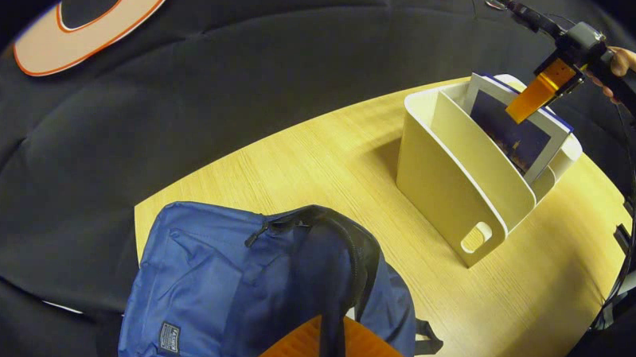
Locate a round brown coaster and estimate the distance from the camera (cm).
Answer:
Not in view
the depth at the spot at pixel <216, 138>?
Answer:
51.2 centimeters
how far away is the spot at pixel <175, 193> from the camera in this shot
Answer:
52.1 centimeters
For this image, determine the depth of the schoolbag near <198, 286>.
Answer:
29.7 centimeters
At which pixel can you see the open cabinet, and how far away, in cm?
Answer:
Not in this picture
